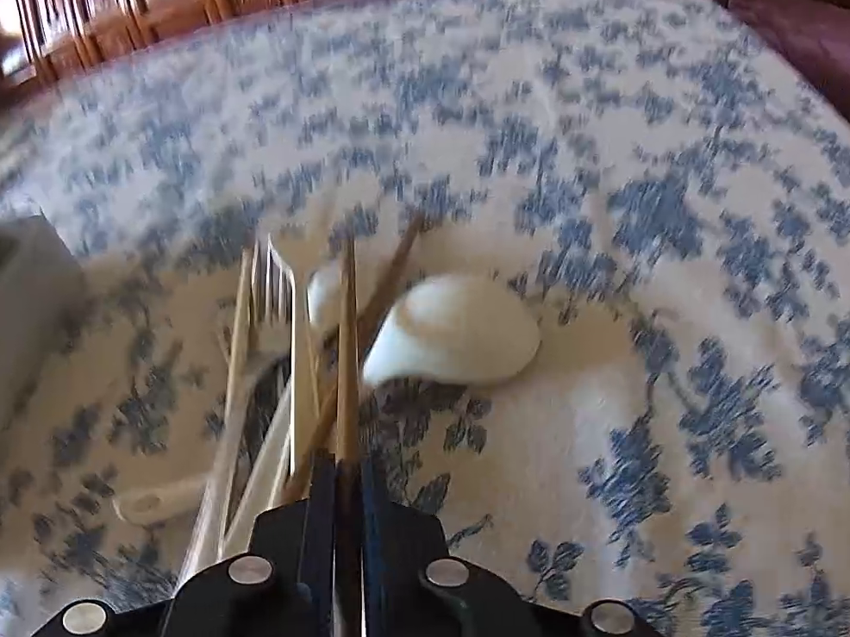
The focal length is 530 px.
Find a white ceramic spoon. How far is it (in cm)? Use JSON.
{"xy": [459, 334], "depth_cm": 17.9}
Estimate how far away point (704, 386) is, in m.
0.160
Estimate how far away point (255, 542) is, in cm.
8.7
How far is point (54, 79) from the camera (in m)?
1.429
